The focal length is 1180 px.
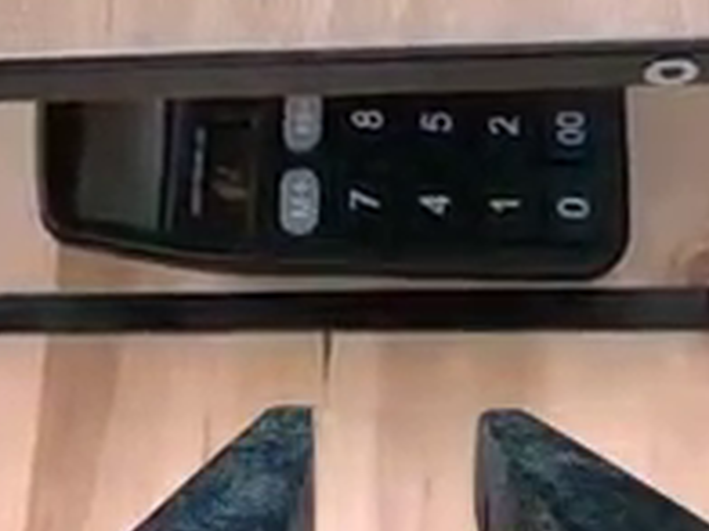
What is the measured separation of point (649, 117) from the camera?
315 mm

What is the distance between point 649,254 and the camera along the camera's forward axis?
30.4 centimetres

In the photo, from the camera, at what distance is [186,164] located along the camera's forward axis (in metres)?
0.284

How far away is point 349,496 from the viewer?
0.290m

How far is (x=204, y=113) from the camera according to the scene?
287mm

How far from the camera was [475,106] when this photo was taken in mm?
295

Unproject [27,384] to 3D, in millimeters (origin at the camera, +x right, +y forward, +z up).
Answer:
(-87, 305, -31)

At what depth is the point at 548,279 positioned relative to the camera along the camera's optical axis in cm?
29.5

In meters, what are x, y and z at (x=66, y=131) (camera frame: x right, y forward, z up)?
(-0.069, 0.277, 0.032)

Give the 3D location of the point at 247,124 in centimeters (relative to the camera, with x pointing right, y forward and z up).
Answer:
(-2.7, 28.9, 3.5)

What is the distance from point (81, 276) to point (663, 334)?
0.152 metres

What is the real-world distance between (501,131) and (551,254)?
3.3 centimetres

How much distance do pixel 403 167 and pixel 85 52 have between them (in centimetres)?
13.2

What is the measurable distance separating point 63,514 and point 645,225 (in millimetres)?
166

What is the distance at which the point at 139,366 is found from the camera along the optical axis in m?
0.304

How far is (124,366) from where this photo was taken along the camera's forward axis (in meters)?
0.305

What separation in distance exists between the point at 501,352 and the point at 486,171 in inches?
1.81

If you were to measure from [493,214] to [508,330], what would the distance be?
1.24 inches
